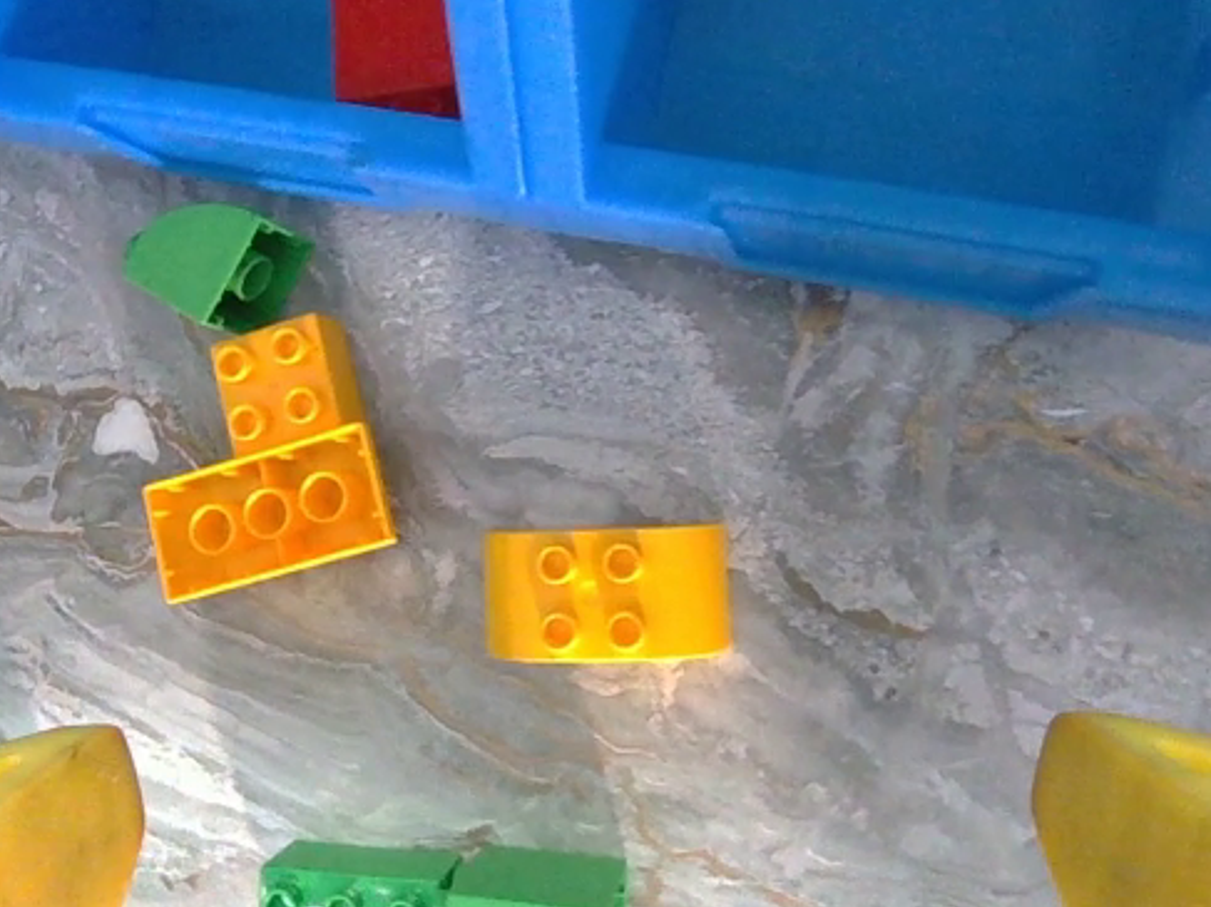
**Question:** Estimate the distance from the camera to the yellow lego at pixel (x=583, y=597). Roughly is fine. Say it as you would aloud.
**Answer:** Twenty-three centimetres

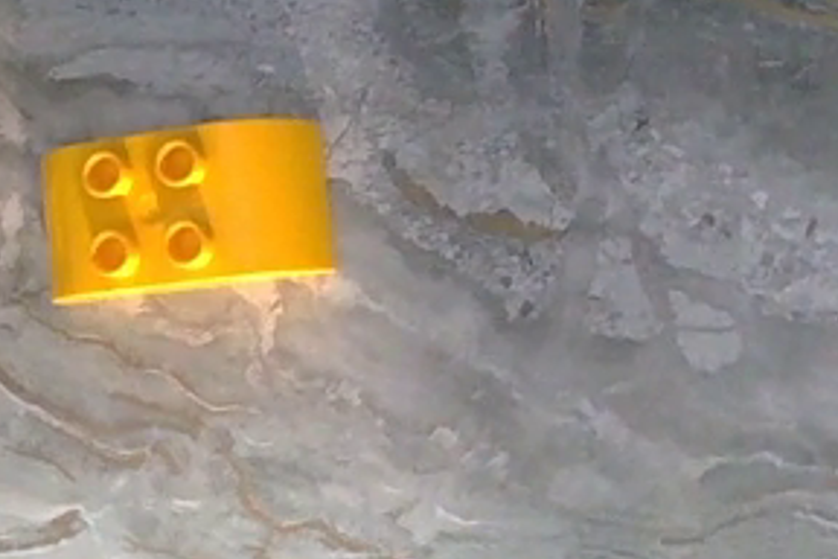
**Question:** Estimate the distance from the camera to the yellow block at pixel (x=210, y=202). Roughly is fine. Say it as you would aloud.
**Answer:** Twenty-three centimetres

